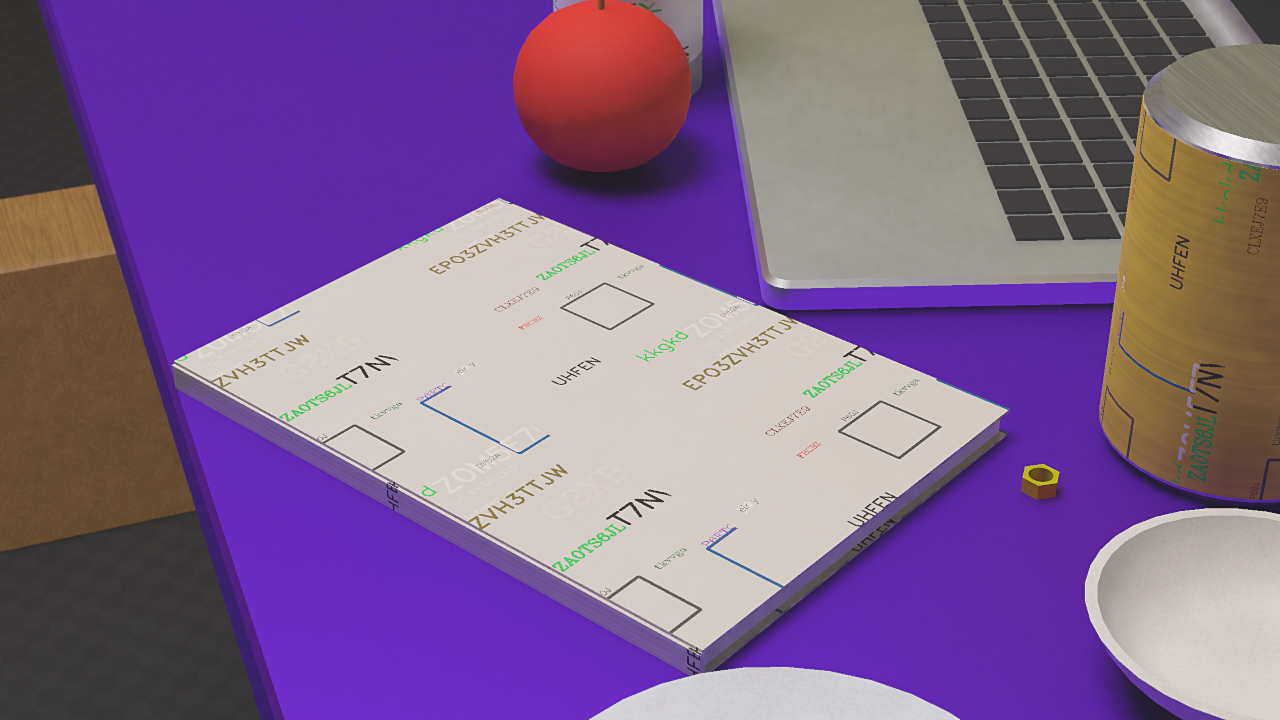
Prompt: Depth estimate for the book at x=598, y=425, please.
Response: 567 mm.

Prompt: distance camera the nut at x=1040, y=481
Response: 558 mm.

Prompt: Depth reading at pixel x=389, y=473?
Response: 548 mm.

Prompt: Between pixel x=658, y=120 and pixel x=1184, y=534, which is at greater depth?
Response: Pixel x=658, y=120.

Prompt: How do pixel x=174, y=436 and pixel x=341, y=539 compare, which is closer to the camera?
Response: Pixel x=341, y=539.

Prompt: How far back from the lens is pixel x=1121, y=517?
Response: 543 mm.

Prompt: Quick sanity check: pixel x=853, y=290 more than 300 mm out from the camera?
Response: Yes.

